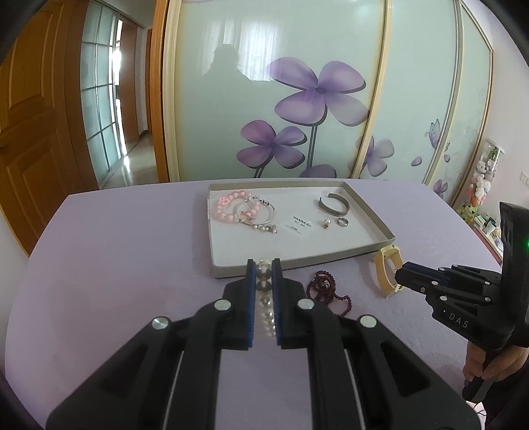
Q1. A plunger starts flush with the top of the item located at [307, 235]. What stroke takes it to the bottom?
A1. approx. 2.5 centimeters

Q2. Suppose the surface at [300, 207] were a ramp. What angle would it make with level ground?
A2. approx. 2°

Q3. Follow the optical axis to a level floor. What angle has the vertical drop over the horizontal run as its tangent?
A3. approx. 38°

